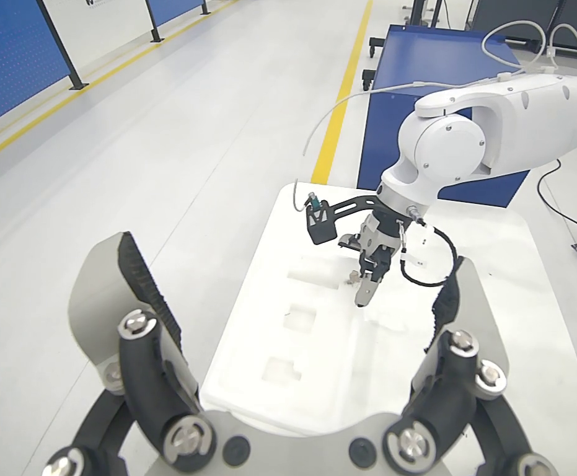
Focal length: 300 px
How far away does pixel [63, 0] sit from the point where this was shot in feet? Format: JSON Answer: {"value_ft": 8.6}
How far away does pixel [7, 77] sit from the point where this was shot in feet? Format: JSON Answer: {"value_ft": 7.7}
How far away does pixel [133, 18] sit from the point where this was shot in feet? Format: JSON Answer: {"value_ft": 11.1}
How far away does pixel [35, 200] sit from the point where this was shot in feet? Format: JSON Answer: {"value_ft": 5.8}
How far away does pixel [227, 337] sit from the point where this was shot in feet? Format: JSON Answer: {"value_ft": 1.5}
